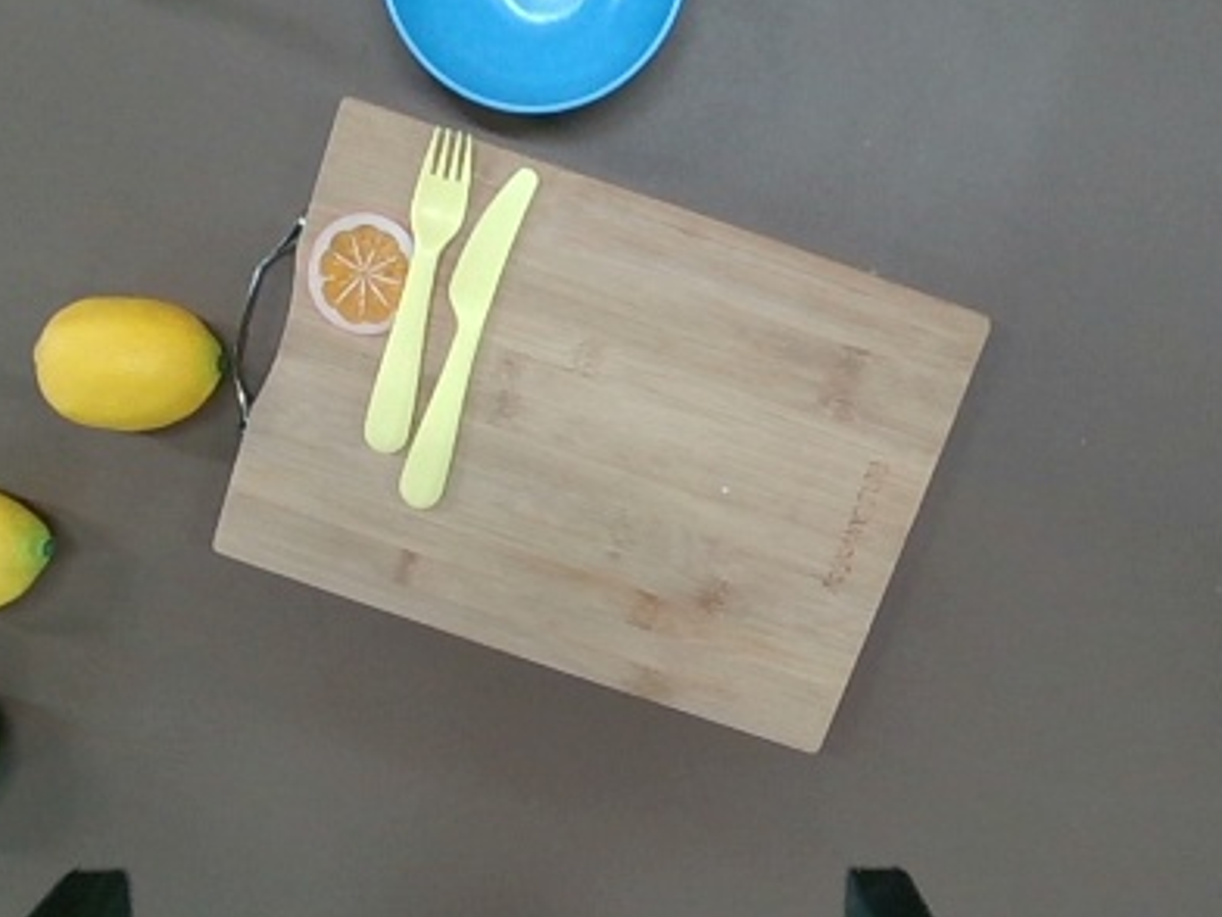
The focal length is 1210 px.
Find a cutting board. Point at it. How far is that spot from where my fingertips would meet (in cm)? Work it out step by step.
Where the fingertips would meet: pixel (492, 893), depth ≈ 16.4 cm
Cutting board: pixel (715, 410), depth ≈ 59.2 cm
Ahead = object depth - fingertip depth = 59.2 - 16.4 = 42.8 cm
Right of the fingertips ≈ 8.2 cm
Down from the fingertips ≈ -7.5 cm
Total distance = √(ahead² + right² + down²) = √(42.8² + 8.2² + (-7.5)²) = 44.2 cm
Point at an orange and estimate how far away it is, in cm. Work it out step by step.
Position in the image: (360, 254)
Edges: (338, 324), (375, 215)
Span in the image = √((375 - 338)² + (324 - 215)²) = 115 px
Physical span ≈ 5.6 cm
Depth = focal length × physical span / span in the image = 1210 × 5.6 / 115 = 58.9 cm
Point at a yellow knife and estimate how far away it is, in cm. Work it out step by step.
Position in the image: (472, 291)
Edges: (412, 503), (511, 174)
Span in the image = √((511 - 412)² + (503 - 174)²) = 344 px
Physical span ≈ 16.8 cm
Depth = focal length × physical span / span in the image = 1210 × 16.8 / 344 = 59.1 cm
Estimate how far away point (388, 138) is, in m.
0.576
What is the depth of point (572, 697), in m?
0.632
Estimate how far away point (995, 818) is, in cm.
63.3
